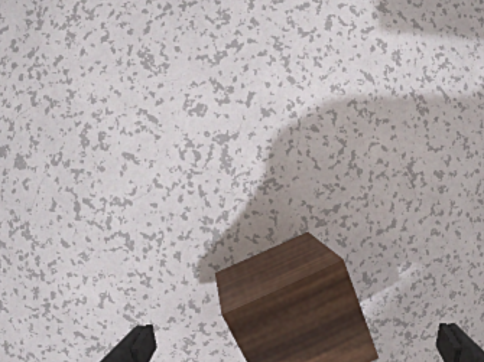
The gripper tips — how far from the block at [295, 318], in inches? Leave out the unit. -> 0.3
